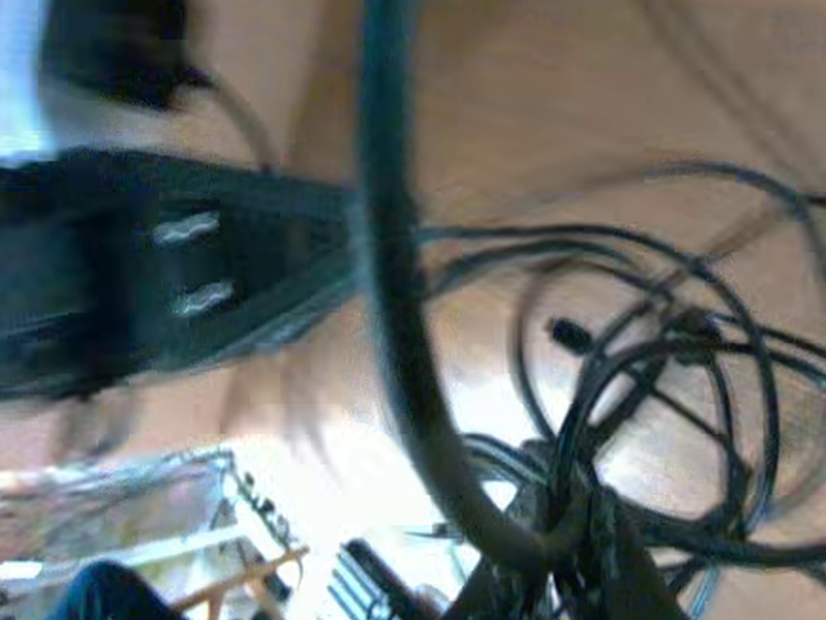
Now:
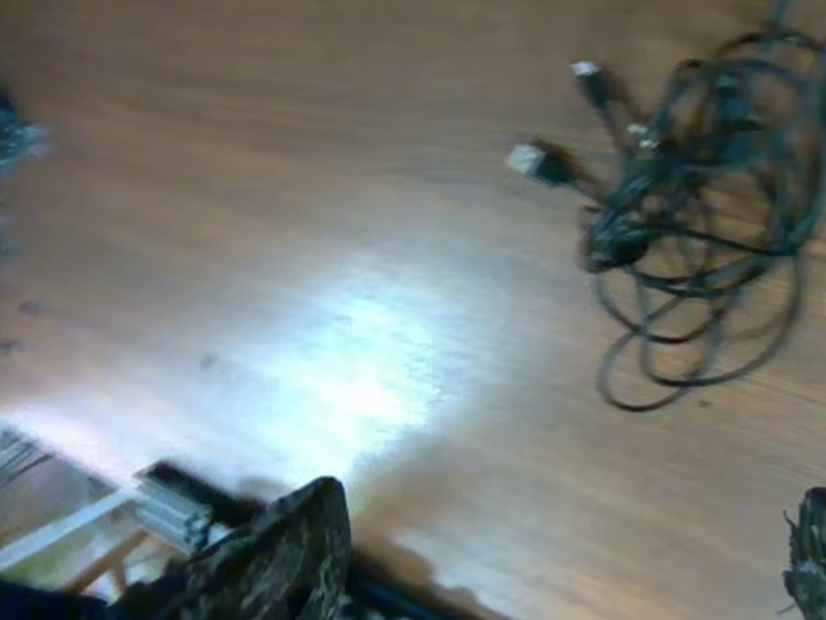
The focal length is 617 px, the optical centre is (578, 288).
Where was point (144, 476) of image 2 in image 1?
[344, 548]
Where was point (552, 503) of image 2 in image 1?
out of view
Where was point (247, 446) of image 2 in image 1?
[441, 553]
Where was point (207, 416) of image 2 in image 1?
[416, 514]
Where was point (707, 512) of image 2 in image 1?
out of view
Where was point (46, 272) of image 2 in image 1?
[331, 354]
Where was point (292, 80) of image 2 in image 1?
[596, 284]
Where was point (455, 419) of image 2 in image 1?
hidden
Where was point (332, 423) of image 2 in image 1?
hidden
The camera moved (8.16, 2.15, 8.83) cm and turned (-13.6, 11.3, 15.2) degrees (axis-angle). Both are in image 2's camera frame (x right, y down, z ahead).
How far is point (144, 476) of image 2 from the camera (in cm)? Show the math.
Same point in image 1: (344, 548)
Lens distortion: small
Without the rotation = (344, 548) rotated by (13.6, -11.3, -15.2) degrees = (280, 471)
Shift in x = 280 - 144 = 136 px
Pixels from centre = 280 - 578 = -298 px
Depth = (focal length * move right - pixels from centre * move ahead) / shift = (617 * 8.16 - (-298) * 8.83) / 136 = (5034.72 - (-2631.34)) / 136 = 7666.06 / 136 = 56.4 cm
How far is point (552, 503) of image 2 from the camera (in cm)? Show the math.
Same point in image 1: out of view, so can't triangulate
Estimated depth ≈ 38.5 cm
